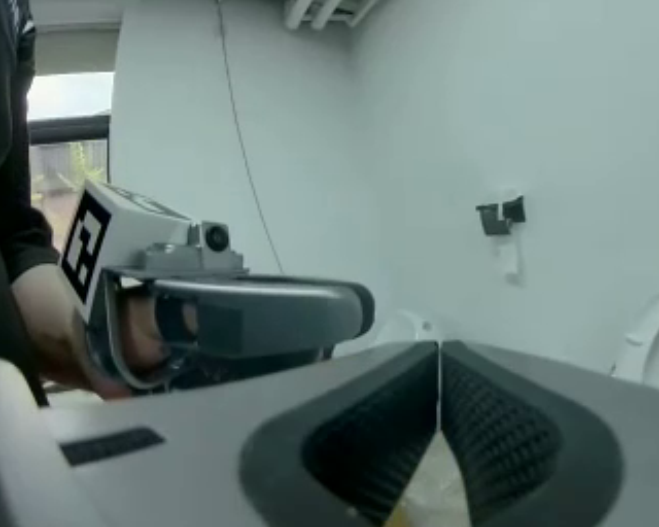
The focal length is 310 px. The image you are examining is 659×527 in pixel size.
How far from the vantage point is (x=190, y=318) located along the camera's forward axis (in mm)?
149

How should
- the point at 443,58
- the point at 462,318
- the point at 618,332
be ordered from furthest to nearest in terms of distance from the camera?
the point at 462,318 → the point at 443,58 → the point at 618,332

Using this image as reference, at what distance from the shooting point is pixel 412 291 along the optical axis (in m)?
1.929

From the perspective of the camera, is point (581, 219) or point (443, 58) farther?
point (443, 58)

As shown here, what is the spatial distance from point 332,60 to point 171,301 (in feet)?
7.663

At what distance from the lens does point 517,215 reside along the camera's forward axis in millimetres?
1081

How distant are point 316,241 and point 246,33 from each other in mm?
1468

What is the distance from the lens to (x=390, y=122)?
175.5cm

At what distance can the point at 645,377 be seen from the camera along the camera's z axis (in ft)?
1.747

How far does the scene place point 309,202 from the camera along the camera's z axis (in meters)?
1.968

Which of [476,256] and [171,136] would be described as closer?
[476,256]

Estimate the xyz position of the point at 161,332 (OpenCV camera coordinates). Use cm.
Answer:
(-8.2, 3.5, 15.6)

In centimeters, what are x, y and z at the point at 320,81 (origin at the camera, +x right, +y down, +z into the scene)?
(-12.5, -123.7, 195.3)

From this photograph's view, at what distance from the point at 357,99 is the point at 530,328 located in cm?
185.4

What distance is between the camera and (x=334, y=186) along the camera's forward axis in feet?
6.605

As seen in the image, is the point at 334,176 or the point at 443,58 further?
the point at 334,176

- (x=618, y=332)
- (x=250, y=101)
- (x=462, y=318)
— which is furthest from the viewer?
(x=250, y=101)

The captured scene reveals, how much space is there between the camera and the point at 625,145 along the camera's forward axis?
63.7 cm

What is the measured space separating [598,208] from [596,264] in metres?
0.210

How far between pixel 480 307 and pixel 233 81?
1958 millimetres

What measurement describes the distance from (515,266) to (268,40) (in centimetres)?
208.4

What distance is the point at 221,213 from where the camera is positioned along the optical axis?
71.35 inches

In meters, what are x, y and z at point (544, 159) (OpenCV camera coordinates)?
(0.797, -0.369, 0.925)
